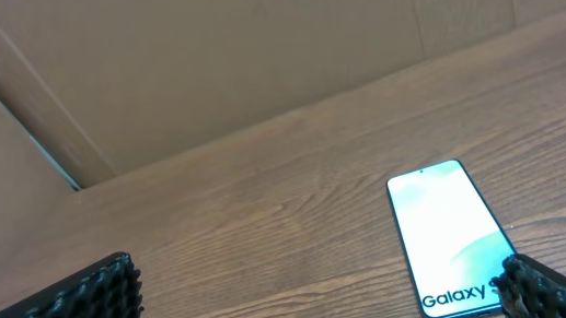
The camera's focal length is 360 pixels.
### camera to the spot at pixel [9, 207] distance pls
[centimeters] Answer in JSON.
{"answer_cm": 66.9}

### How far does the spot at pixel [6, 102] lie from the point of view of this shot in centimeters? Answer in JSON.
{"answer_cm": 69.5}

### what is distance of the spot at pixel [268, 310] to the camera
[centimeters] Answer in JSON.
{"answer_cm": 30.2}

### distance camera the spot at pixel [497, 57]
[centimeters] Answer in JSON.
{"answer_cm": 48.5}

